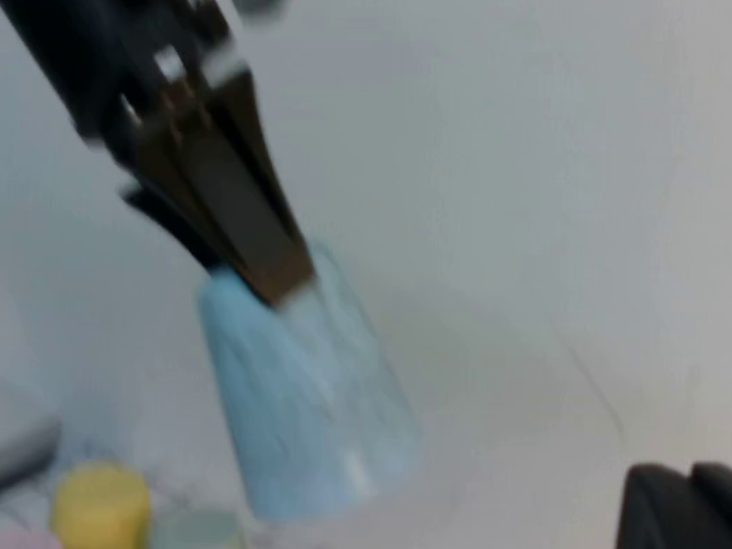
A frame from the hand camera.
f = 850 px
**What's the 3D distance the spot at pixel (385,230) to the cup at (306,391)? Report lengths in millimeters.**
approximately 290 millimeters

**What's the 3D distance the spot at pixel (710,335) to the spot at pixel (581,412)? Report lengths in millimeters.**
approximately 110 millimeters

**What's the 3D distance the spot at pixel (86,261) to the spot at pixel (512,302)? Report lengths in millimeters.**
approximately 407 millimeters

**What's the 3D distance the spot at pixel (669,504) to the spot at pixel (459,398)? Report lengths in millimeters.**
approximately 532 millimeters

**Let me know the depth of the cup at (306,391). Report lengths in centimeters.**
approximately 32.7 centimeters

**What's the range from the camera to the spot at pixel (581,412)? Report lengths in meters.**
approximately 0.594 meters

